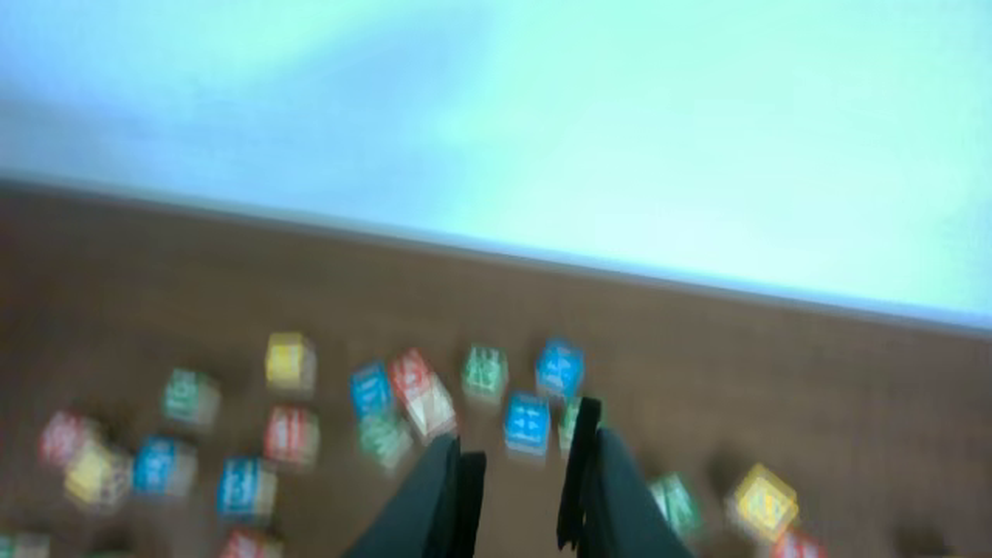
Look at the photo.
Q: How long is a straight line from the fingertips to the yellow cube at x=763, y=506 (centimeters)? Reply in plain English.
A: Straight-line range from the fingertips to the yellow cube at x=763, y=506: 33.1 centimeters.
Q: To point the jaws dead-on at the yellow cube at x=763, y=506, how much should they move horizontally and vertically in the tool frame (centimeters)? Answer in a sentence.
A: To center the yellow cube at x=763, y=506 on the tool axis, the gripper moves 18.5 centimeters to the right and 21.3 centimeters down.
